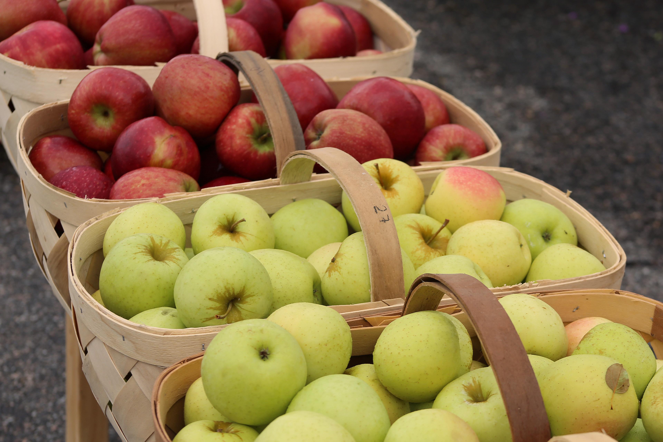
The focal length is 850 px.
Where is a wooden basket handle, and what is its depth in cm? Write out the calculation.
Location: (364, 211)
Edges: (316, 150), (402, 295)
Apparent size = sqrt((402 - 316)^2 + (295 - 150)^2) = 169 px
True size: about 13.9 cm
Distance from the camera = focal length * true size / apparent size = 850 * 13.9 / 169 = 69.9 cm
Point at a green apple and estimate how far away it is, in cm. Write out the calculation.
Location: (253, 371)
Edges: (227, 416), (280, 326)
Apparent size = sqrt((280 - 227)^2 + (416 - 326)^2) = 104 px
True size: about 6.9 cm
Distance from the camera = focal length * true size / apparent size = 850 * 6.9 / 104 = 56.4 cm
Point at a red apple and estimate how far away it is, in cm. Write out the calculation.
Location: (152, 183)
Edges: (111, 188), (195, 180)
Apparent size = sqrt((195 - 111)^2 + (188 - 180)^2) = 84 px
True size: about 8.4 cm
Distance from the camera = focal length * true size / apparent size = 850 * 8.4 / 84 = 85.0 cm
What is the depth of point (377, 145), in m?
0.912
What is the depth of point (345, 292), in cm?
71.5
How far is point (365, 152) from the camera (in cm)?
90.2
